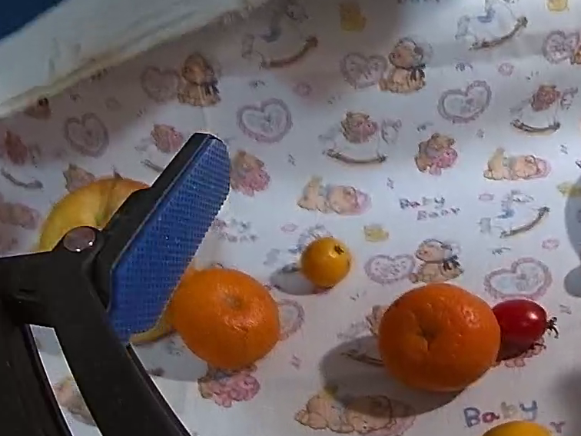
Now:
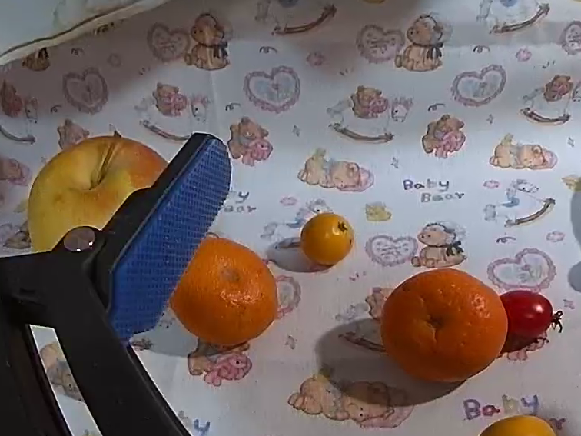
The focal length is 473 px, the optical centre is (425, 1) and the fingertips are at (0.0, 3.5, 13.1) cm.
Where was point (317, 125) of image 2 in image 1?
[311, 153]
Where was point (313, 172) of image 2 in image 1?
[311, 198]
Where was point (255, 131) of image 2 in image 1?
[252, 162]
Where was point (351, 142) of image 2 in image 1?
[345, 166]
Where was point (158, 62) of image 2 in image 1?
[153, 103]
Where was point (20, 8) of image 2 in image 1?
[16, 60]
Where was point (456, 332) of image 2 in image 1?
[447, 343]
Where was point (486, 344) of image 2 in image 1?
[478, 353]
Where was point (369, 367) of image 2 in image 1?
[371, 382]
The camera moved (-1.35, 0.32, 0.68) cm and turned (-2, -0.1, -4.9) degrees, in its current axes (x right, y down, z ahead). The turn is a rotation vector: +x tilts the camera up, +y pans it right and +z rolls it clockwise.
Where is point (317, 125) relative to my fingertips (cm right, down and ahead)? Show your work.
In image 1: (311, 153)
Lens distortion: too large to triangulate
Depth: about 29.3 cm
Right of the camera: about -7.0 cm
Down from the camera: about 8.0 cm
Offset = (right, down, depth) - fingertips = (-7.0, 8.0, 29.3) - (0.0, 3.5, 13.1) = (-7.0, 4.5, 16.2) cm
Would closing now pinch that exact spot? no
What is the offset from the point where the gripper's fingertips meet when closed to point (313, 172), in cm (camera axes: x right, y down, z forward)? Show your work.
In image 1: (311, 198)
Lens distortion: too large to triangulate
Depth: about 29.4 cm
Right of the camera: about -7.4 cm
Down from the camera: about 11.4 cm
Offset = (right, down, depth) - fingertips = (-7.4, 11.4, 29.4) - (0.0, 3.5, 13.1) = (-7.4, 7.9, 16.3) cm
Would closing now pinch that exact spot? no
